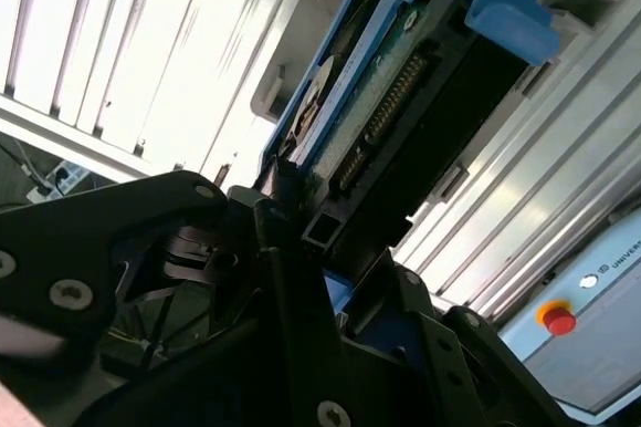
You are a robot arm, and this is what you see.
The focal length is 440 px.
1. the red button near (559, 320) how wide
0.030m, roughly.
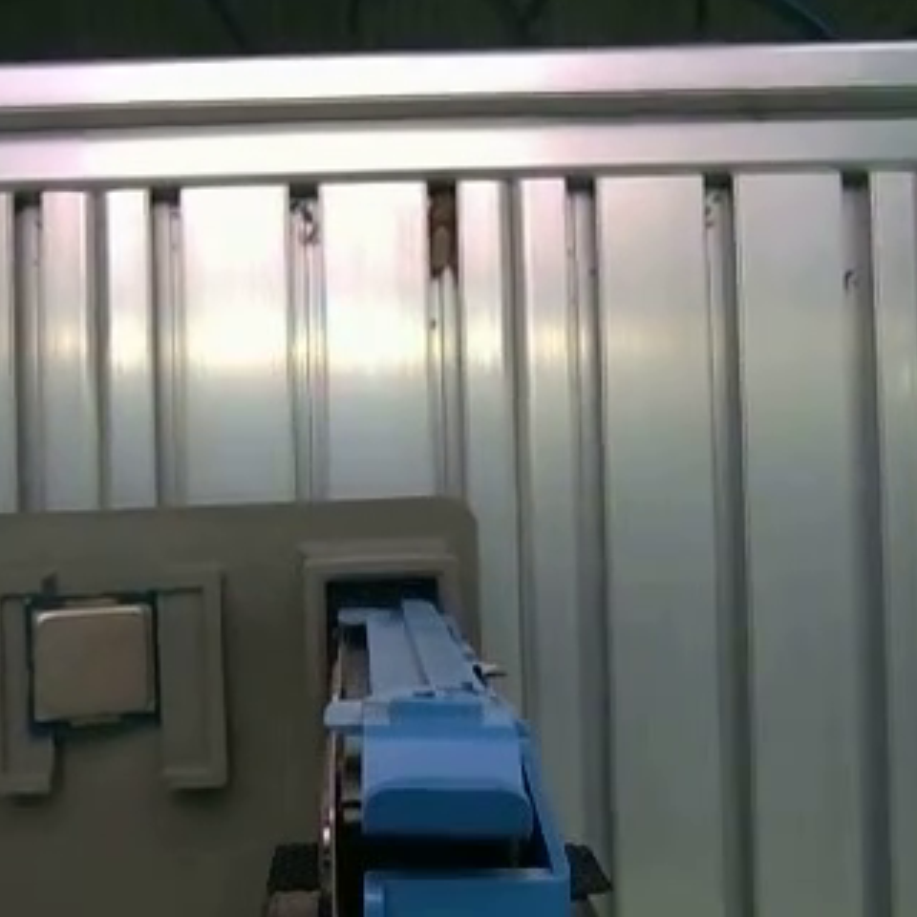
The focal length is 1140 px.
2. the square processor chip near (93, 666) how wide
0.032m, roughly.
